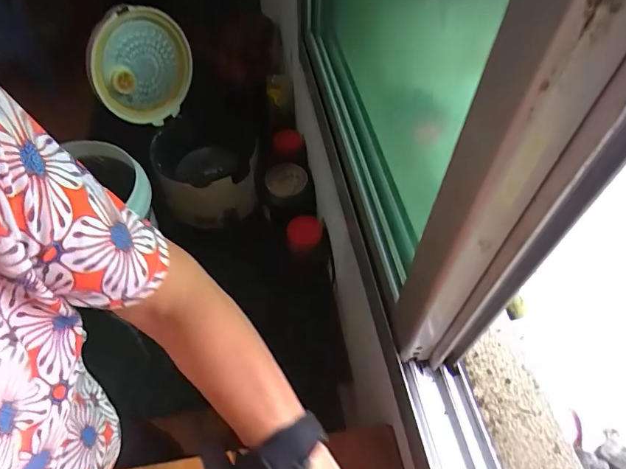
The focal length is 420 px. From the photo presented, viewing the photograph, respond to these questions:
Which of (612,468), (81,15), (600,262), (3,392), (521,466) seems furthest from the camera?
(600,262)

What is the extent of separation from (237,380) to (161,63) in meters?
0.761

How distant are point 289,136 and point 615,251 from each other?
2.676 feet

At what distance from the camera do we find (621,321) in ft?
3.519

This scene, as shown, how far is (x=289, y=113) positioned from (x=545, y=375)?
98.3 centimetres

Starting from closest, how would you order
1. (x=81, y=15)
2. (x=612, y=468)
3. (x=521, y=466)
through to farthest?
(x=521, y=466) → (x=81, y=15) → (x=612, y=468)

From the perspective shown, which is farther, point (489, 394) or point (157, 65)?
point (157, 65)

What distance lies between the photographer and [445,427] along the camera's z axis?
464 mm

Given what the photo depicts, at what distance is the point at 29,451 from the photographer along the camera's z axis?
0.272 m

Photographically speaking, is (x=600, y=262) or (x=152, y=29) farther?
(x=600, y=262)

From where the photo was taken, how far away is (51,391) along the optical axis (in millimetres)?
281

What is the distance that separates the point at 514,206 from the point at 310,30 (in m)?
0.615

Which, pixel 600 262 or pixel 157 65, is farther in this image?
pixel 600 262

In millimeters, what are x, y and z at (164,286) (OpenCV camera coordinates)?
(-107, 37, 300)

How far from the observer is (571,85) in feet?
0.621

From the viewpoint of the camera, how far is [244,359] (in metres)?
0.314

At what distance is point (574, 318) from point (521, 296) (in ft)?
0.426

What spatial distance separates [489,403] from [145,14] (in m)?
0.907

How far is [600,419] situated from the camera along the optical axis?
3.601ft

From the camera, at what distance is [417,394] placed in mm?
472

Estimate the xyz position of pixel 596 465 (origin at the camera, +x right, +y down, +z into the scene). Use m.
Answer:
(0.544, 0.444, 0.830)

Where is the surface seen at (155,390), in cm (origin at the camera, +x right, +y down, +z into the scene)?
(-30.1, 29.7, 80.4)

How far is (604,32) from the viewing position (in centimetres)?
16.9
